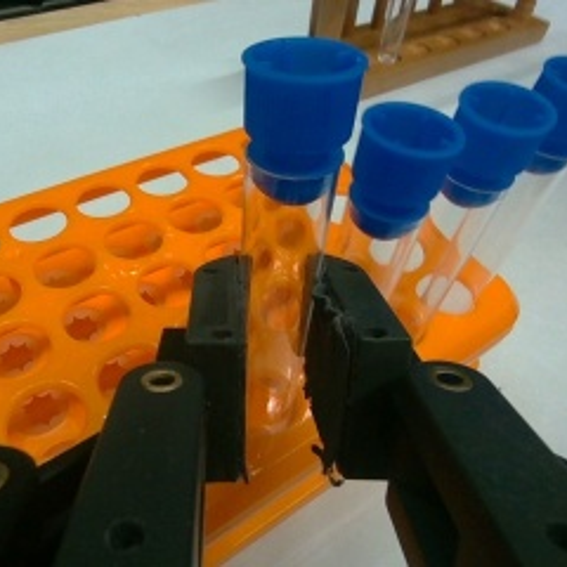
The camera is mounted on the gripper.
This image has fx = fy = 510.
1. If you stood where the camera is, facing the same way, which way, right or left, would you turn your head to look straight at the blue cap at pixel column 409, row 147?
right
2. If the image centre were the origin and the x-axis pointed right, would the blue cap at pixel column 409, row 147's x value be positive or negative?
positive
